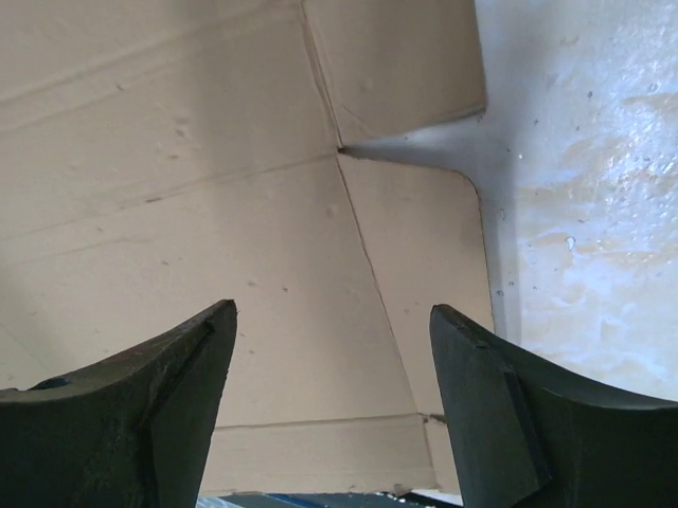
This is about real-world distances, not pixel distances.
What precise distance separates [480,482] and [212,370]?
7.8 cm

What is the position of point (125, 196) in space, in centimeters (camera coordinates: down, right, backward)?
(-3.5, -12.2, -23.5)

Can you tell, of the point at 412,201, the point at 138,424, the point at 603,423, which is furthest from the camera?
the point at 412,201

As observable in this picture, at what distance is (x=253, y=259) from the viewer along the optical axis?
9.35 inches

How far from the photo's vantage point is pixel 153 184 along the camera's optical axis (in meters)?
0.227

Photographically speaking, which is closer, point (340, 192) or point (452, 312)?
point (452, 312)

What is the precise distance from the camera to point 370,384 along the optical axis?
0.879 ft

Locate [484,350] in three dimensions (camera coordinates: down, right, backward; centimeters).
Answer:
(2.2, 3.4, -9.8)

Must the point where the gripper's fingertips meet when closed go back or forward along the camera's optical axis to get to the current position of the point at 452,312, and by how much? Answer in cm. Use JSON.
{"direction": "back", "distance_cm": 1.8}

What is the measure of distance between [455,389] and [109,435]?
0.088m

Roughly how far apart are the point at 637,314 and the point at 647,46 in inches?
4.28

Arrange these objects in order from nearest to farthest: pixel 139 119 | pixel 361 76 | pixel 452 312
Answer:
1. pixel 452 312
2. pixel 361 76
3. pixel 139 119

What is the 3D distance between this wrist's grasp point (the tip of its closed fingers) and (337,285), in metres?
0.078

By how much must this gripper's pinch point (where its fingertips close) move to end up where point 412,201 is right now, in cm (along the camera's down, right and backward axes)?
(-4.5, 3.6, -3.4)

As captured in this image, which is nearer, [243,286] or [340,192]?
[340,192]

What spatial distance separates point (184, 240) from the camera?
0.243 meters

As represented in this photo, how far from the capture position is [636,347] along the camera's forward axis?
186mm

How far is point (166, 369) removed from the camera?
0.089 meters

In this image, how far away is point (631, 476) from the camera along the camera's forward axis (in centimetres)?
5.3

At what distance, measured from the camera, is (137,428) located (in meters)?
0.076

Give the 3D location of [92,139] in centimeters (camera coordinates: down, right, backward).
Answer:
(-6.4, -13.3, -22.2)

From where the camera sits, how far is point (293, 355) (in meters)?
0.275

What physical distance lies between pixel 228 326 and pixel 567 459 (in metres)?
0.107

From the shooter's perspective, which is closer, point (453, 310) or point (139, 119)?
point (453, 310)

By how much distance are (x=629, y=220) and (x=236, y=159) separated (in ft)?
0.559

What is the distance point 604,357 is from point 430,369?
3.46 inches

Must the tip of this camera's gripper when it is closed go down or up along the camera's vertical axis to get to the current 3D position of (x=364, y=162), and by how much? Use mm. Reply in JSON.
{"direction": "up", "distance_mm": 61}
